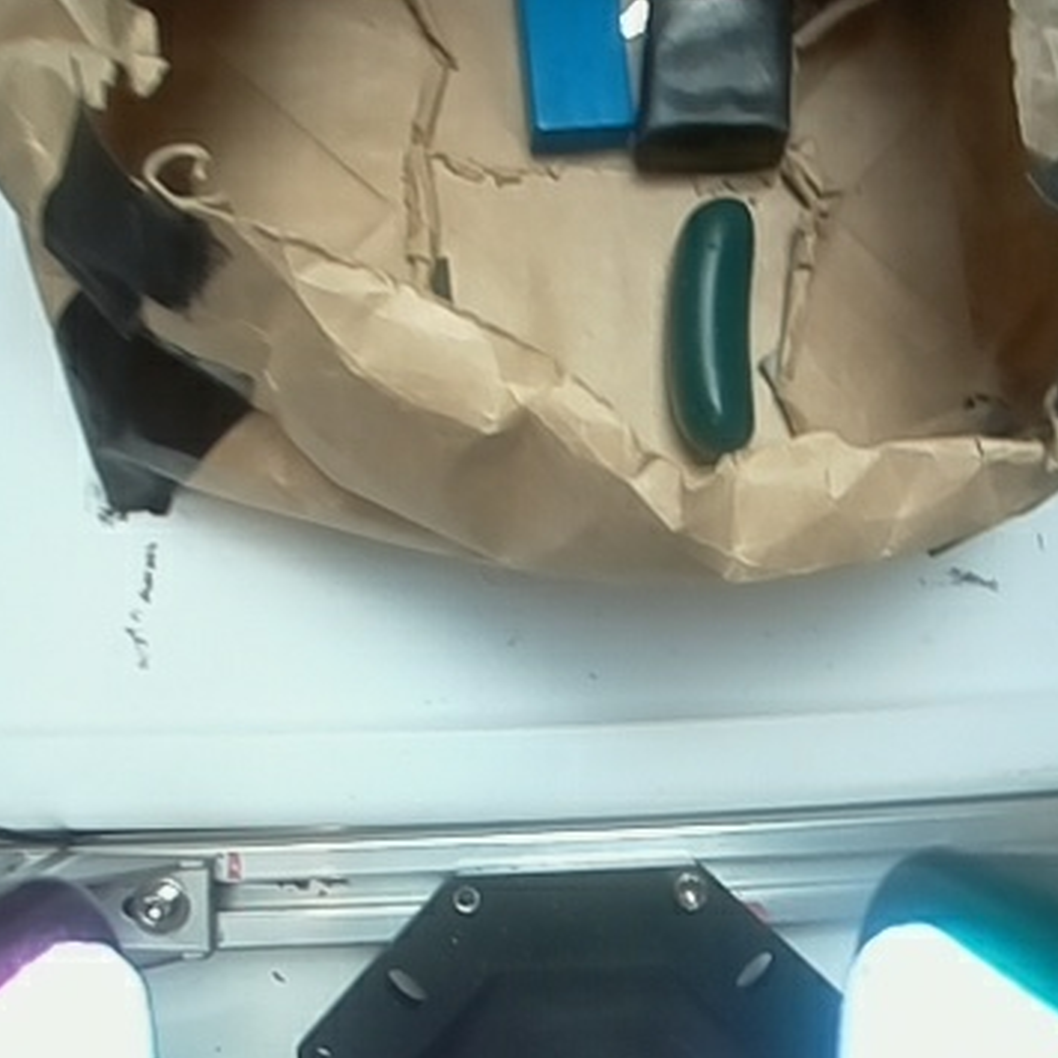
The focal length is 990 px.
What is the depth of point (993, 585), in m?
0.285
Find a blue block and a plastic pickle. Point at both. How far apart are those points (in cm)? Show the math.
Blue block: at (567, 34), depth ~ 28.1 cm
Plastic pickle: at (716, 326), depth ~ 27.4 cm
Gap across the image ~ 9.7 cm
Depth gap = 28.1 - 27.4 = 0.7 cm
Distance = sqrt(gap across the image**2 + depth gap**2) = sqrt(9.7**2 + 0.7**2) = 9.7 cm
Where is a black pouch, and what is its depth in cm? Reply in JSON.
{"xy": [716, 84], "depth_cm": 27.0}
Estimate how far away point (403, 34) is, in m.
0.293
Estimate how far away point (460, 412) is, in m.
0.189
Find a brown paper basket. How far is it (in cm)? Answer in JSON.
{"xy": [451, 406], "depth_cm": 18.9}
